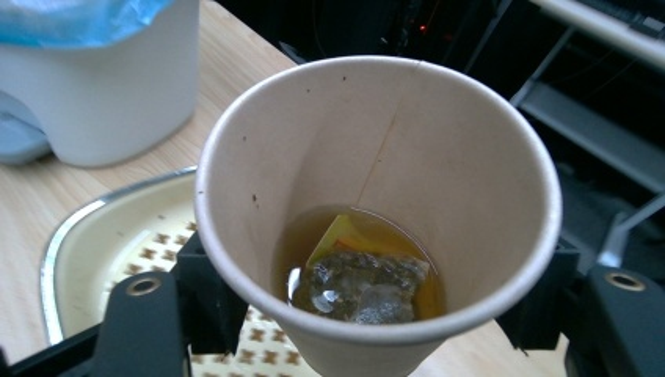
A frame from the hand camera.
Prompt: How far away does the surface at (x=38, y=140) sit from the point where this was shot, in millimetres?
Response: about 304 millimetres

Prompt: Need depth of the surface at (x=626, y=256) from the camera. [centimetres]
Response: about 154.4 centimetres

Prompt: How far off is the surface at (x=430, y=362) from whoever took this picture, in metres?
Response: about 0.290 metres

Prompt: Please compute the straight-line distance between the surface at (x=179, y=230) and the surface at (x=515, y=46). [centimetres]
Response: about 209.5 centimetres

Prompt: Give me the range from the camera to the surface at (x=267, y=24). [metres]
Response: about 1.630 metres

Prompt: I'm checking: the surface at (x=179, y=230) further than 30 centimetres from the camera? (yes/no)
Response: no

